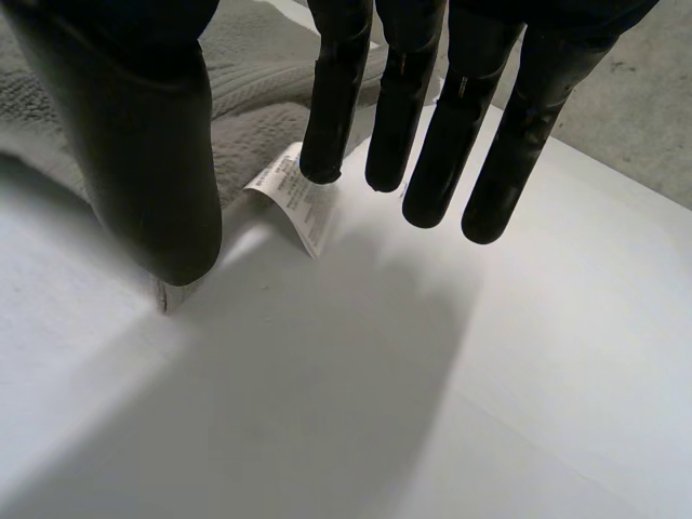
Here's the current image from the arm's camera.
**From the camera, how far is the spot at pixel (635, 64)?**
Around 516 mm.

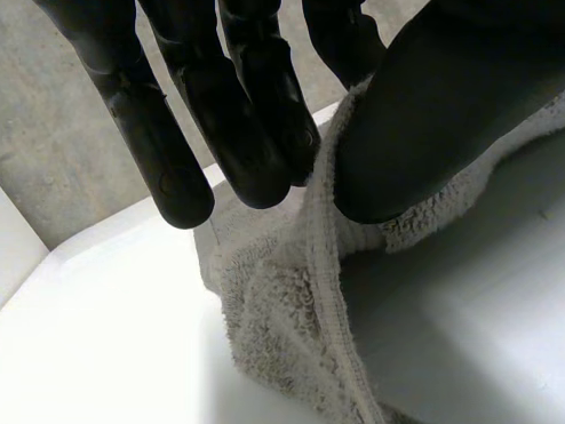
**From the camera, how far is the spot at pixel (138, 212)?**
Around 611 mm.

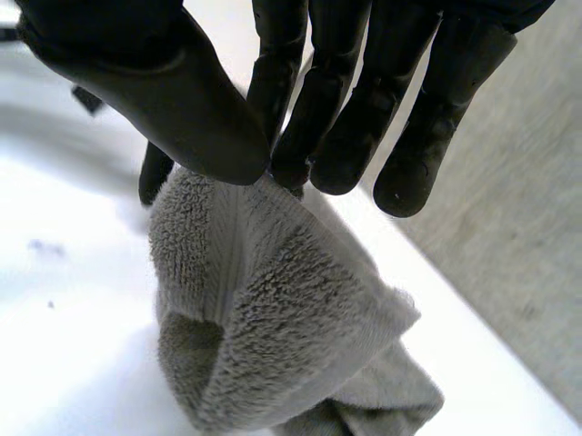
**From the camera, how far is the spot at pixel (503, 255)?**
Around 657 mm.

